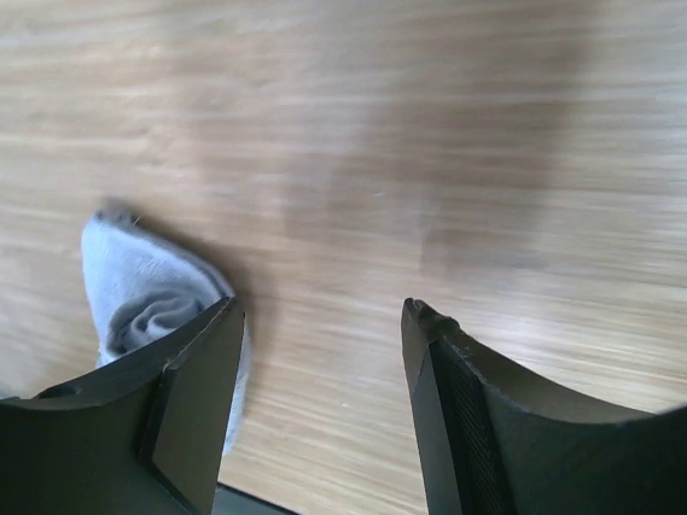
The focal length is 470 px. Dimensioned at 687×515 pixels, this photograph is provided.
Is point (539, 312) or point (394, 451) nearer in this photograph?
point (539, 312)

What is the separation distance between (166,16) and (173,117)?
0.034m

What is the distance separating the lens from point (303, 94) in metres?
0.139

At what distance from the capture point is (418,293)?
169mm

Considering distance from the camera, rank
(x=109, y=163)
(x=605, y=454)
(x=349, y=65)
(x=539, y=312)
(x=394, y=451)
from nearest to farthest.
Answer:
(x=605, y=454) < (x=349, y=65) < (x=539, y=312) < (x=109, y=163) < (x=394, y=451)

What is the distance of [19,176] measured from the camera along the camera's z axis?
0.224 metres

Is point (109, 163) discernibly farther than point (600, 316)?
Yes

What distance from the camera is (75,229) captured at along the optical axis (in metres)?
0.232

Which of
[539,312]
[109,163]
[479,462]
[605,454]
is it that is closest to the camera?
[605,454]

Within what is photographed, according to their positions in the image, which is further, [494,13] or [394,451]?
[394,451]

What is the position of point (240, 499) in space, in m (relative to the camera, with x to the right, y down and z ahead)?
(-0.079, 0.186, 0.361)

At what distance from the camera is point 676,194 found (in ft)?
0.383

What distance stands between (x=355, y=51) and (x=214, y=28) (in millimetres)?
45

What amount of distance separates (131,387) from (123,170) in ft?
0.464

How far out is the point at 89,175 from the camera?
20.2cm

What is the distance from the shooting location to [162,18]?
0.465ft

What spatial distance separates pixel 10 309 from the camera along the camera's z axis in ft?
1.073

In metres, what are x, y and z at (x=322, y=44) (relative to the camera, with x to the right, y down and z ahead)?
(-0.006, -0.059, 0.128)

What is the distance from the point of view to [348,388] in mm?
221

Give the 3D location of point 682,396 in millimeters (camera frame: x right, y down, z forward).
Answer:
(106, 44, 151)

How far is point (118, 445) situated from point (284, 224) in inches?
4.62

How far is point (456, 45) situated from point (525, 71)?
18mm

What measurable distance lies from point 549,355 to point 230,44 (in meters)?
0.144
